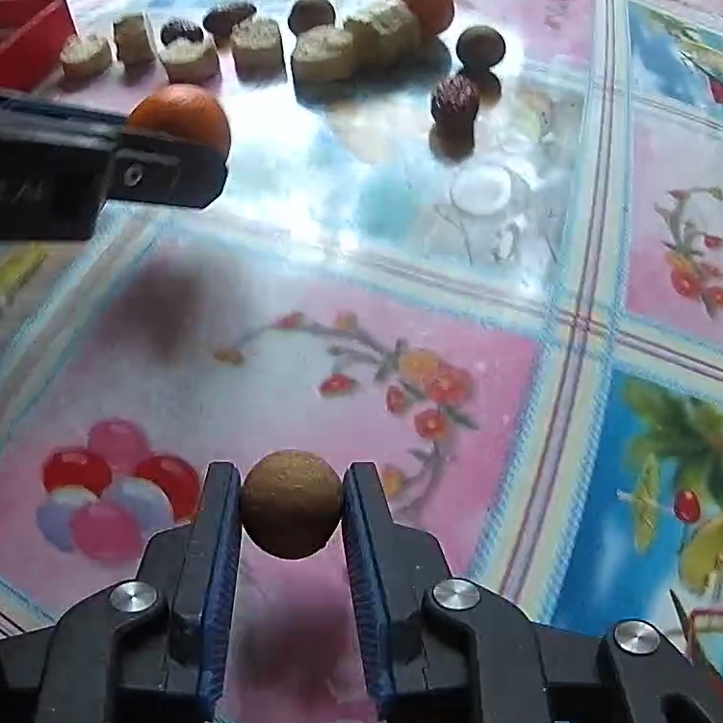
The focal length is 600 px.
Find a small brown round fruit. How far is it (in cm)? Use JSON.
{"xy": [293, 503], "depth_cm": 11.3}
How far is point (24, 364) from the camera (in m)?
0.182
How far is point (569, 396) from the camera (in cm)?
15.4
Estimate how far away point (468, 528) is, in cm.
13.7
